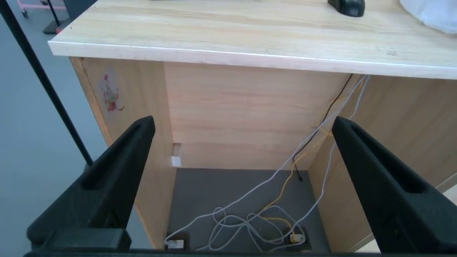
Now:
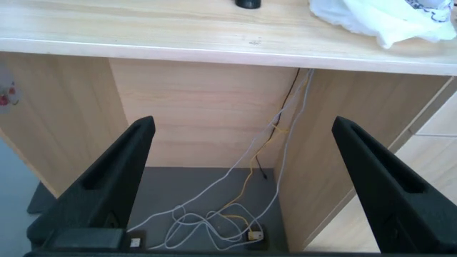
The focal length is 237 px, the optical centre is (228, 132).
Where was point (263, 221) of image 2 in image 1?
[304, 224]
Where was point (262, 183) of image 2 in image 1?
[299, 185]
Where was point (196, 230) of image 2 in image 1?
[238, 233]
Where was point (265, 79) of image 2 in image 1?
[316, 83]
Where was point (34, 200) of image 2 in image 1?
hidden
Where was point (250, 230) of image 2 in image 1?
[293, 233]
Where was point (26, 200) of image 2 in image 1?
hidden
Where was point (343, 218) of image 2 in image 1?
hidden
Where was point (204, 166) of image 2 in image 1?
[239, 168]
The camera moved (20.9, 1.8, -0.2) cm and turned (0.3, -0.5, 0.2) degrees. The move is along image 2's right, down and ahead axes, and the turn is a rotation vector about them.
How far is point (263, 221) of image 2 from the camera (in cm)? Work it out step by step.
Same point in image 1: (304, 224)
Lens distortion: small
Corrected for the turn = (304, 224) rotated by (-0.3, 0.5, -0.2) degrees = (307, 225)
Shift in x = 307 - 263 = 44 px
Pixels from centre = 307 - 228 = 79 px
Depth = (focal length * move right - pixels from centre * move ahead) / shift = (237 * 20.9 - 79 * (-0.2)) / 44 = (4953.3 - (-15.8)) / 44 = 4969.1 / 44 = 112.9 cm
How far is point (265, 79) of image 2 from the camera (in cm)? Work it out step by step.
Same point in image 1: (316, 83)
Lens distortion: small
Corrected for the turn = (316, 83) rotated by (-0.3, 0.5, -0.2) degrees = (318, 84)
Shift in x = 318 - 265 = 53 px
Pixels from centre = 318 - 228 = 90 px
Depth = (focal length * move right - pixels from centre * move ahead) / shift = (237 * 20.9 - 90 * (-0.2)) / 53 = (4953.3 - (-18)) / 53 = 4971.3 / 53 = 93.8 cm
